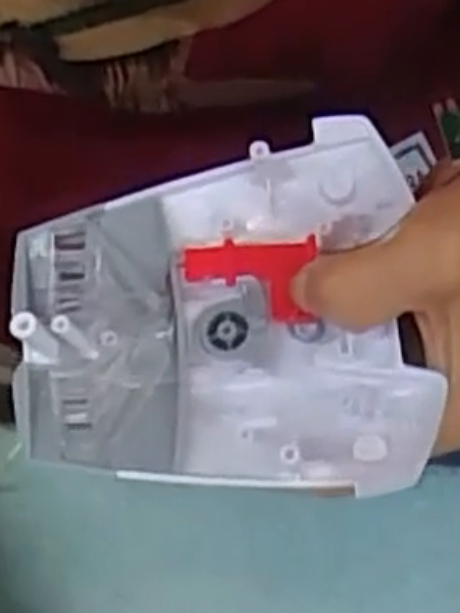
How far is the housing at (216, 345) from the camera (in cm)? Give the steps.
Opposite edges: (11, 386), (445, 386)
Physical size ~ 11.7 cm
Apparent size = 445 - 11 = 434 px
Focal length ~ 1070 px
Depth = focal length * physical size / apparent size = 1070 * 11.7 / 434 = 28.8 cm
